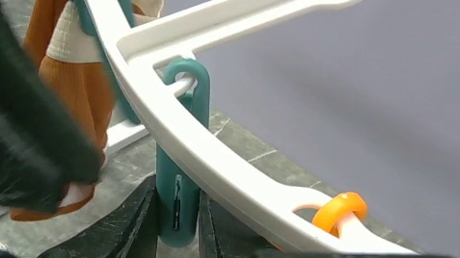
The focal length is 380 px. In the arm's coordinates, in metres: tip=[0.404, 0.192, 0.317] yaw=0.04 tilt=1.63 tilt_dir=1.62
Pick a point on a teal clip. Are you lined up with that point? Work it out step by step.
Teal clip: at (178, 193)
Spot straight below the gripper: (177, 185)
Error right in the picture ≈ -0.001 m
Error up in the picture ≈ -0.017 m
Picture right, in the arm's axes = (cos(yaw), sin(yaw)) = (cos(0.04), sin(0.04)) = (0.999, 0.040)
Picture up, in the arm's axes = (-sin(yaw), cos(yaw)) = (-0.040, 0.999)
Move = error right * picture right + error up * picture up = -0.001 * (0.999, 0.040) + (-0.017) * (-0.040, 0.999) = (0.000, -0.017) m
Goal = tip + move = (0.404, 0.192) + (0.000, -0.017) = (0.404, 0.175) m
Distance to move = sqrt(0.000^2 + (-0.017)^2) = 0.017 m
Lined up (within 0.02 m)? 0.017 < 0.02, so yes
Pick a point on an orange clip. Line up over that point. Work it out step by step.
Orange clip: at (348, 202)
Spot straight below the gripper: (177, 185)
Error right in the picture ≈ 0.035 m
Error up in the picture ≈ -0.039 m
Picture right, in the arm's axes = (cos(yaw), sin(yaw)) = (cos(0.04), sin(0.04)) = (0.999, 0.040)
Picture up, in the arm's axes = (-sin(yaw), cos(yaw)) = (-0.040, 0.999)
Move = error right * picture right + error up * picture up = 0.035 * (0.999, 0.040) + (-0.039) * (-0.040, 0.999) = (0.037, -0.038) m
Goal = tip + move = (0.404, 0.192) + (0.037, -0.038) = (0.441, 0.154) m
Distance to move = sqrt(0.037^2 + (-0.038)^2) = 0.053 m
Lined up before moving (within 0.02 m)? 0.053 >= 0.02, so no
